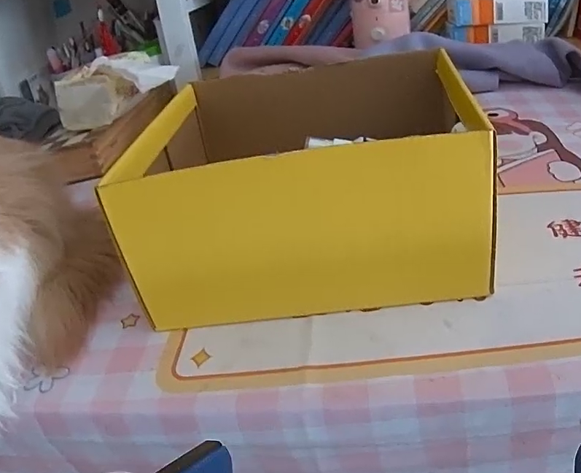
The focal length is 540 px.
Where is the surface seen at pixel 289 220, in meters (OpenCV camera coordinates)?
(-0.001, -0.010, 0.318)

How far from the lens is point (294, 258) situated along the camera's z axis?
334 millimetres

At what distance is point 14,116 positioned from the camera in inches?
32.41

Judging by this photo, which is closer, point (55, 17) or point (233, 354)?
point (233, 354)

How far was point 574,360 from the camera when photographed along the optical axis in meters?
0.278

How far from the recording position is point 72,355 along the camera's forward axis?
376mm

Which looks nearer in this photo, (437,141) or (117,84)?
(437,141)

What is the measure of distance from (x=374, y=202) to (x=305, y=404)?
0.395 feet

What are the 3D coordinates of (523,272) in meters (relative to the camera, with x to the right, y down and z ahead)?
(0.161, 0.023, 0.352)

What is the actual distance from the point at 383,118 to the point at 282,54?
0.933 feet

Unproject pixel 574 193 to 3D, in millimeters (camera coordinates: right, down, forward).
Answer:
(246, -43, 431)

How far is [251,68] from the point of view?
0.732 meters

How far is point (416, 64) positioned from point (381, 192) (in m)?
0.211

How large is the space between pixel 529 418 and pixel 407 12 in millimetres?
638

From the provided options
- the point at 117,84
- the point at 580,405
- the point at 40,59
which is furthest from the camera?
the point at 40,59

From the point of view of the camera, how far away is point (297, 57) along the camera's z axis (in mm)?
707

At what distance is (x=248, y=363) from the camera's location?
333 millimetres

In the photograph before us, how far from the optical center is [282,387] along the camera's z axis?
31.1 centimetres

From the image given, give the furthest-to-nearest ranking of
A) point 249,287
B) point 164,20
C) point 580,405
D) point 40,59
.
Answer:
1. point 40,59
2. point 164,20
3. point 249,287
4. point 580,405

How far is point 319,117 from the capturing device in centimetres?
49.6

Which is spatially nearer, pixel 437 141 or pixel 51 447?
pixel 437 141

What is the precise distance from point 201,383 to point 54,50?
2.926 ft

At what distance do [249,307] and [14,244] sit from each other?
177mm
